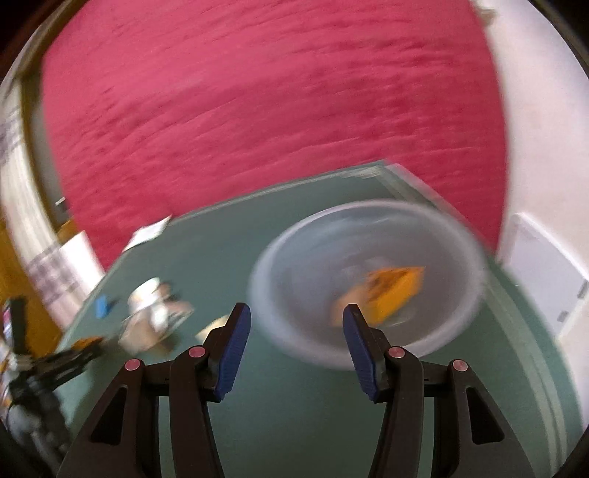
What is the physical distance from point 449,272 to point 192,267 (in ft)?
1.201

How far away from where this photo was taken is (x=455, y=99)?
0.391 meters

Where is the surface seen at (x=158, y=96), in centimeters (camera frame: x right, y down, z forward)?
(-37.7, -42.0, 43.3)

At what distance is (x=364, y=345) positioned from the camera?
8.0 centimetres

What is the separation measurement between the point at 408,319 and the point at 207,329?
20.7 centimetres

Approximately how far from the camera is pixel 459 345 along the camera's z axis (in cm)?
13.7

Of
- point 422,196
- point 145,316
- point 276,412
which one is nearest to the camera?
point 276,412

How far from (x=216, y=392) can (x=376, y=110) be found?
595 mm

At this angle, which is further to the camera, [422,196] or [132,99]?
[132,99]

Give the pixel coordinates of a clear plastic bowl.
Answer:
(460, 320)

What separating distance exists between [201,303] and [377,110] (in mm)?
551

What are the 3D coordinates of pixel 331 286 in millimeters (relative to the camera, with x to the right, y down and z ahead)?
(38, 40, 235)

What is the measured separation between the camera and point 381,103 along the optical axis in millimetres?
441

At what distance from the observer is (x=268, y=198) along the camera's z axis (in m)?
0.506

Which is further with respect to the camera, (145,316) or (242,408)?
(145,316)

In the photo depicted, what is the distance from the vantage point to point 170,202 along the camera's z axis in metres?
0.603

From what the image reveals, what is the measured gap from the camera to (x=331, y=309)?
0.691ft

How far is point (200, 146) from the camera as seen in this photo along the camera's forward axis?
52.1cm
